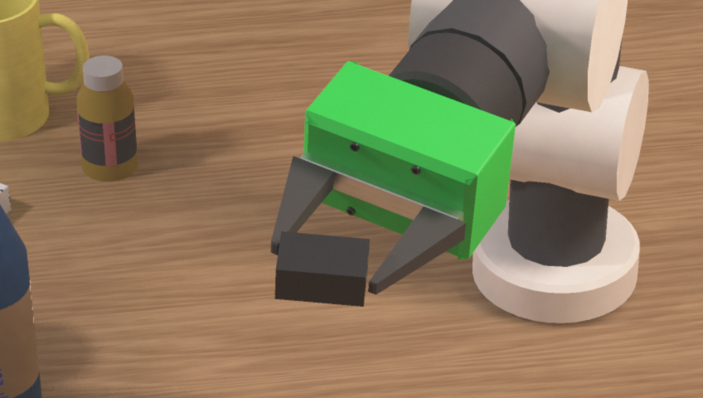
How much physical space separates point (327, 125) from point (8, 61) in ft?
2.338

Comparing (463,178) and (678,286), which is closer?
(463,178)

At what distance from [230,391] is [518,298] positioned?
218mm

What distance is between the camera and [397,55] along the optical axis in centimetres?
198.5

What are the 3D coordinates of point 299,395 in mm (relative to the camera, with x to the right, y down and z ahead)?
(-36, 136, 1633)

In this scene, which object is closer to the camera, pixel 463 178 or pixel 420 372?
pixel 463 178

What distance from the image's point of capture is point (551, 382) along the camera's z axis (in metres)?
1.644

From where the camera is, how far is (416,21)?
1268 millimetres

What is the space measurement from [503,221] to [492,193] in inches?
21.57

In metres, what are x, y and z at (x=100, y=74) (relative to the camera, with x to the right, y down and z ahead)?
(-0.190, -0.094, 1.792)

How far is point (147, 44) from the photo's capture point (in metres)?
1.999

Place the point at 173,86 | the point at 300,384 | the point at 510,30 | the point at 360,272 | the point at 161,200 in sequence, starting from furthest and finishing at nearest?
the point at 173,86 → the point at 161,200 → the point at 300,384 → the point at 510,30 → the point at 360,272

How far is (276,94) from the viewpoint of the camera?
193.7 centimetres

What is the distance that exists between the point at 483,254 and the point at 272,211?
0.188 m

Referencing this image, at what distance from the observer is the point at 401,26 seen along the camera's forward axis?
6.629ft

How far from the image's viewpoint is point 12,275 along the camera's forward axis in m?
1.519

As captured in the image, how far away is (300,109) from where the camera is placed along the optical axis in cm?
191.9

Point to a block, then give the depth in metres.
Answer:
[322, 269], 1.130 metres
